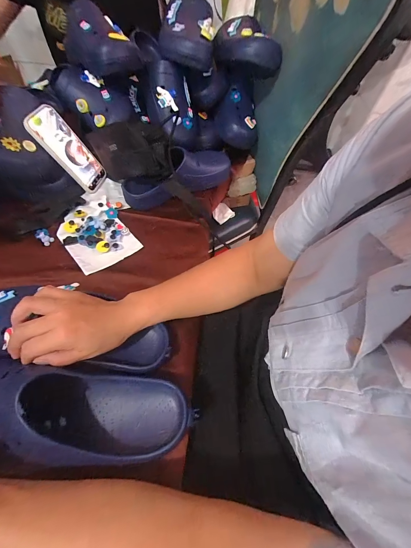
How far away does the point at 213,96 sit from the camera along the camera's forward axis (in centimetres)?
62.3

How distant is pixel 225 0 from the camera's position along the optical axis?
100.7 cm

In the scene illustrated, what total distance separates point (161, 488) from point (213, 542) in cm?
7.6

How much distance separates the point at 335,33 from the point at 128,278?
553 mm

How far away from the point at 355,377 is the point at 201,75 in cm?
66.1

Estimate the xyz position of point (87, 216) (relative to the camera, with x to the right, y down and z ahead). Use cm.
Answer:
(-24.5, -12.0, 51.6)

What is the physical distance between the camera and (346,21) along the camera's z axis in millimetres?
404

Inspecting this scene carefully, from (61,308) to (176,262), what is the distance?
0.227 meters

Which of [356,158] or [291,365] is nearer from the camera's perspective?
[356,158]

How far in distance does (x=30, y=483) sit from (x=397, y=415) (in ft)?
1.058

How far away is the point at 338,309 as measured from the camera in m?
0.224

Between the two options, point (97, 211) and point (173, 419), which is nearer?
point (173, 419)

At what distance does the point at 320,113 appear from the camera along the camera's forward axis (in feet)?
1.670

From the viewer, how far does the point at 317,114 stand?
0.514 metres

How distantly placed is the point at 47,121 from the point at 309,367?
0.619 metres

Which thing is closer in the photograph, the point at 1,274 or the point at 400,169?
the point at 400,169

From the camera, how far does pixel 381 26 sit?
1.249 ft

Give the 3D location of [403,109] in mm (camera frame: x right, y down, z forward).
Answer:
(158, -132, 198)

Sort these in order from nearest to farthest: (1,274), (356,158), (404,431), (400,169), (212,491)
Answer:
(404,431)
(400,169)
(356,158)
(212,491)
(1,274)

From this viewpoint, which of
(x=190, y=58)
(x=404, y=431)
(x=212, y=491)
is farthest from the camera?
(x=190, y=58)

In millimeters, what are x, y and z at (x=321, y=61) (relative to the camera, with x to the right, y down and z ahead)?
(215, -394, 458)

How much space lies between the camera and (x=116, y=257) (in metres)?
0.471

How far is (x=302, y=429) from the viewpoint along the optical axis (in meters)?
0.238
